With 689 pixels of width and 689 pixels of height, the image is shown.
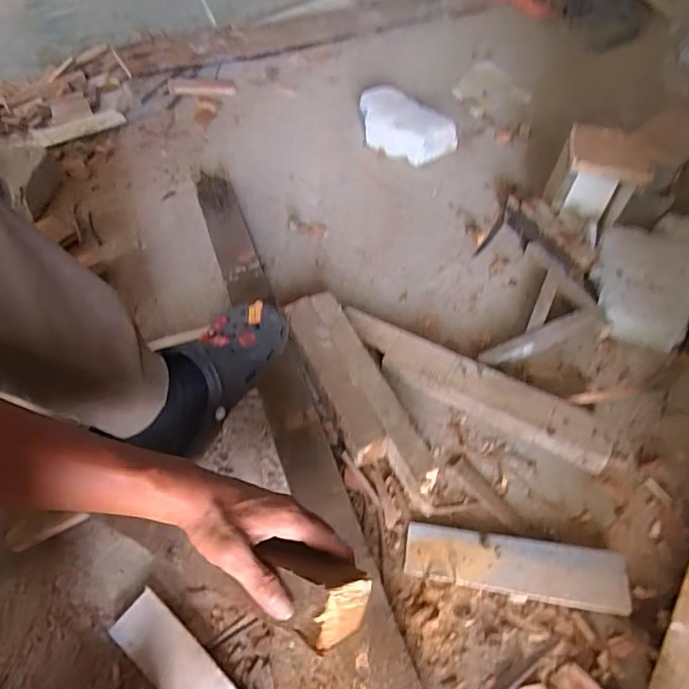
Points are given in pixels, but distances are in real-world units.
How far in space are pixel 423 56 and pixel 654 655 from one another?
1.29m

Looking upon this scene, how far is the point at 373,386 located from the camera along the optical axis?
2.192 ft

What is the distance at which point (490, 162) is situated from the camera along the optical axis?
3.515ft

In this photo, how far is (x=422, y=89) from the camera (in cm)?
129.1

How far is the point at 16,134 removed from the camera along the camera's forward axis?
105.5cm

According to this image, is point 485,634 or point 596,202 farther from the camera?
point 596,202

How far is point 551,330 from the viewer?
779 millimetres

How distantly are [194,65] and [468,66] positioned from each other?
26.36 inches

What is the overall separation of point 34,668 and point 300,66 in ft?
4.21

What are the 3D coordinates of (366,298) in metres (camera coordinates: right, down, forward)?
(0.037, -0.078, 0.847)

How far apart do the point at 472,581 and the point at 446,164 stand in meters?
0.79

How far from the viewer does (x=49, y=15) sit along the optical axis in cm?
116.6

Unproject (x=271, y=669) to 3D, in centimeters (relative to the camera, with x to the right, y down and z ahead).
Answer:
(-7.4, 33.0, 54.0)

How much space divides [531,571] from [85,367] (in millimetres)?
517

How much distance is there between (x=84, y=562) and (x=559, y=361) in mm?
681

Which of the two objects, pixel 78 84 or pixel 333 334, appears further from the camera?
pixel 78 84

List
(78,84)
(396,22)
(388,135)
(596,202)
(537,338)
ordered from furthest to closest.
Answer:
1. (396,22)
2. (78,84)
3. (388,135)
4. (596,202)
5. (537,338)

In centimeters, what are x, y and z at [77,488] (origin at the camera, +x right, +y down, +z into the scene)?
(-19.0, 10.1, 37.2)

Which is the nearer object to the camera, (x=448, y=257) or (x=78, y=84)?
(x=448, y=257)

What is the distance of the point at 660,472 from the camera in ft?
2.21

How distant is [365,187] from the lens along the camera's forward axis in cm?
101.0

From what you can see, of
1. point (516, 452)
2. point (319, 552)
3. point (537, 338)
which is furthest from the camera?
point (537, 338)

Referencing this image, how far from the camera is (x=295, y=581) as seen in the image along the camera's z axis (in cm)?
39.0
